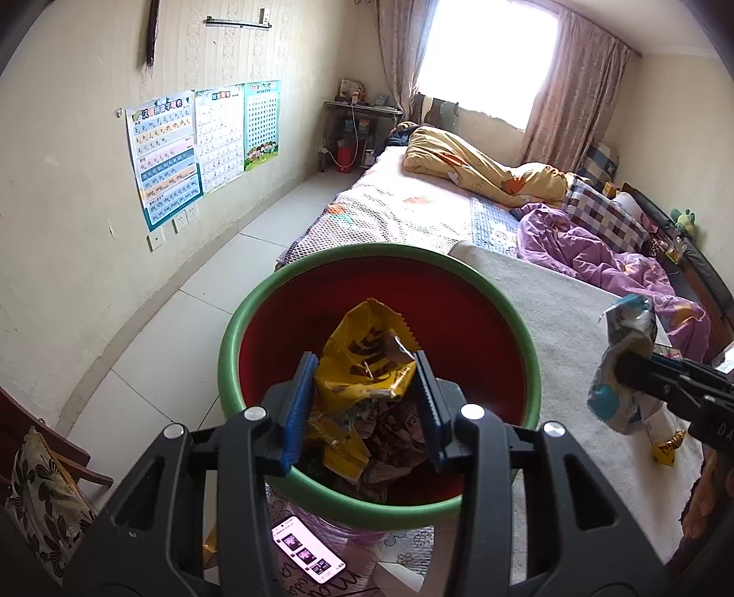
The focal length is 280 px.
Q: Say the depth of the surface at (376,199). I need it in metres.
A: around 1.20 metres
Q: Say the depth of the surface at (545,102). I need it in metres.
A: around 1.85 metres
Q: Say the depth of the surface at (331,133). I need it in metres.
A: around 2.50 metres
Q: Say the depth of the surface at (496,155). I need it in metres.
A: around 2.41 metres
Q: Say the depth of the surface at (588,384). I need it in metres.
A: around 0.25 metres
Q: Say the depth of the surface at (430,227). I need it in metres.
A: around 1.13 metres
